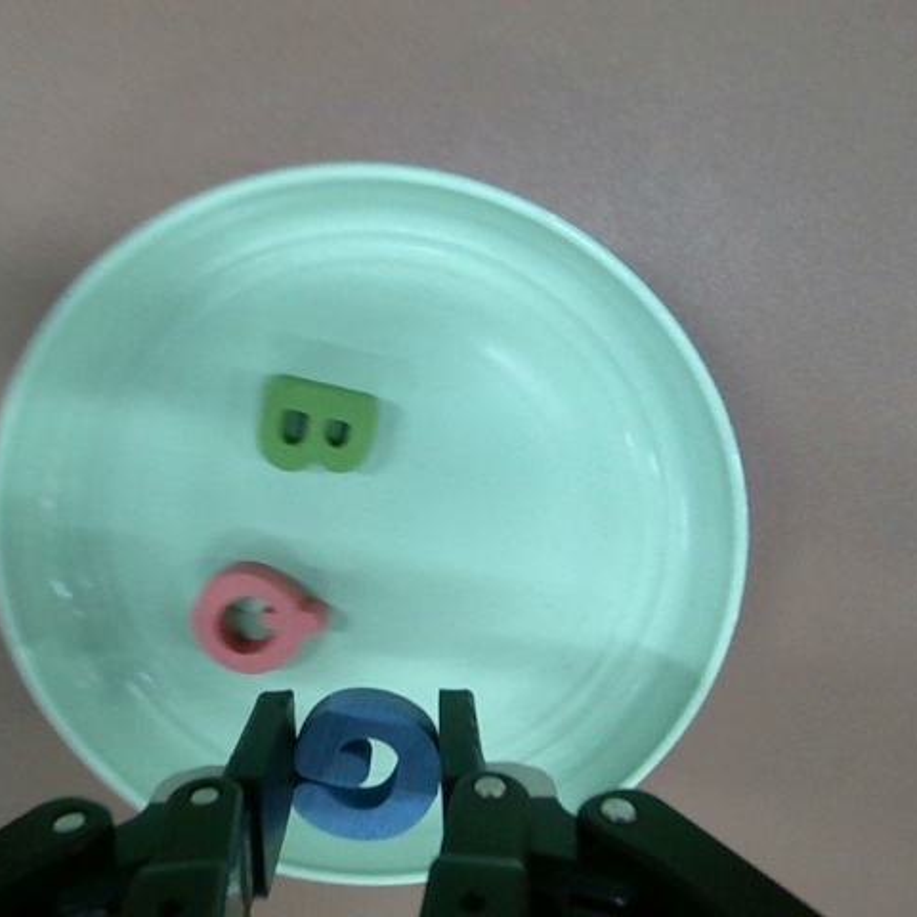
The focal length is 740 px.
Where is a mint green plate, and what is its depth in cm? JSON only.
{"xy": [600, 404], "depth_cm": 20.0}
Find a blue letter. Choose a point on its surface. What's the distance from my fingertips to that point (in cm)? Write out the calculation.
Where the fingertips would meet: at (364, 730), depth: about 16.4 cm
Blue letter: at (365, 768), depth: about 15.0 cm
Ahead = object depth - fingertip depth = 15.0 - 16.4 = -1.4 cm
Right of the fingertips: about 0.1 cm
Down from the fingertips: about 0.3 cm
Straight-line distance = sqrt(ahead^2 + right^2 + down^2) = sqrt((-1.4)^2 + 0.1^2 + 0.3^2) = 1.4 cm
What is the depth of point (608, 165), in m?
0.191
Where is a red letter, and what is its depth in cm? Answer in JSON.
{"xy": [255, 616], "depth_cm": 21.7}
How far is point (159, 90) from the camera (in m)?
0.190
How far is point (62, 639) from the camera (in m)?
0.206
